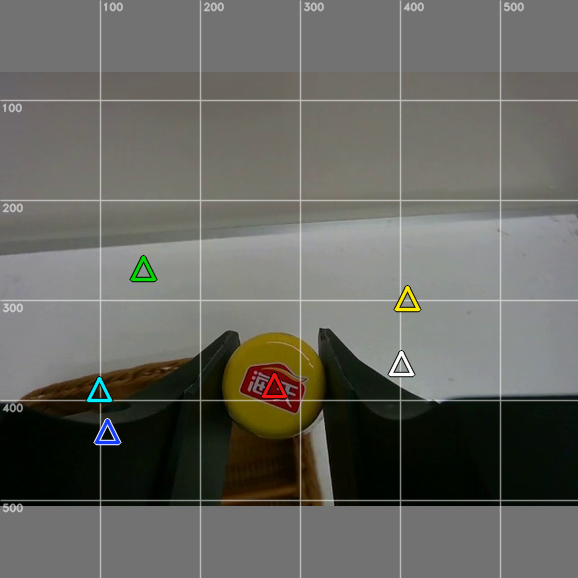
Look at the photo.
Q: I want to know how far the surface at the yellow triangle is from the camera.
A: 0.45 metres
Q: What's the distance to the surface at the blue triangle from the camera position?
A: 0.04 metres
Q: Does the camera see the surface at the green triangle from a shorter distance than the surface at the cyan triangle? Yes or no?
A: no
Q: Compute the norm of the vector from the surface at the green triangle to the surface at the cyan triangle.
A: 0.19 metres
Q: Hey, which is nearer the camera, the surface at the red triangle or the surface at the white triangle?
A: the surface at the red triangle
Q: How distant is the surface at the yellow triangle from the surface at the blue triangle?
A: 0.44 metres
